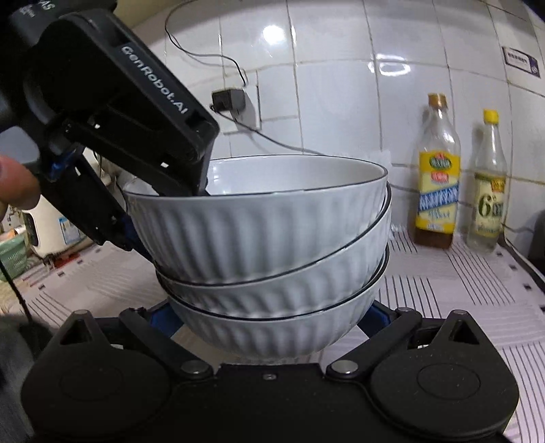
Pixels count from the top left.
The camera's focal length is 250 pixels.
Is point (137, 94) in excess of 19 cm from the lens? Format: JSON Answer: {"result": false}
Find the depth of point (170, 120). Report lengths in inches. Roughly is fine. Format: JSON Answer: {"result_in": 3}
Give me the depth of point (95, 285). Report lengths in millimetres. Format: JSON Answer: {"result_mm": 347}
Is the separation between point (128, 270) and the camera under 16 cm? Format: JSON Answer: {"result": false}
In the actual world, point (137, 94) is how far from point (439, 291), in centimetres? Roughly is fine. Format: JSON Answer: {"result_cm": 35}
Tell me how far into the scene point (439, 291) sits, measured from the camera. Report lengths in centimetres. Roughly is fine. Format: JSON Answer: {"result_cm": 26}
